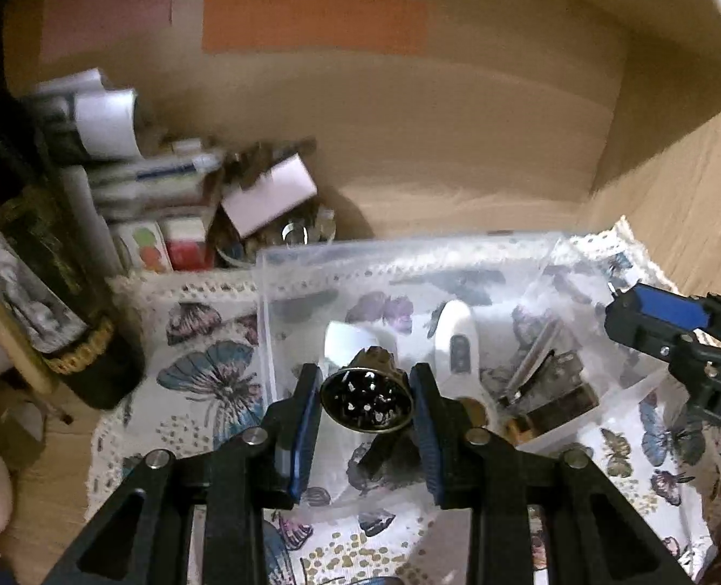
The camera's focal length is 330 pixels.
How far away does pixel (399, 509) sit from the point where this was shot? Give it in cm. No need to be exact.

16 centimetres

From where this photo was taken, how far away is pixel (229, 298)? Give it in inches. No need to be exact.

9 inches

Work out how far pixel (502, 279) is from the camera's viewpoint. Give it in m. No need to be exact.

0.32 metres

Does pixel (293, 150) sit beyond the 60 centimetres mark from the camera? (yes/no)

no

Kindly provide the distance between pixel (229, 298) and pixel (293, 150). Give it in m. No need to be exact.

0.13 metres

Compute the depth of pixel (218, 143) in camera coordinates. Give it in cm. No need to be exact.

27 centimetres

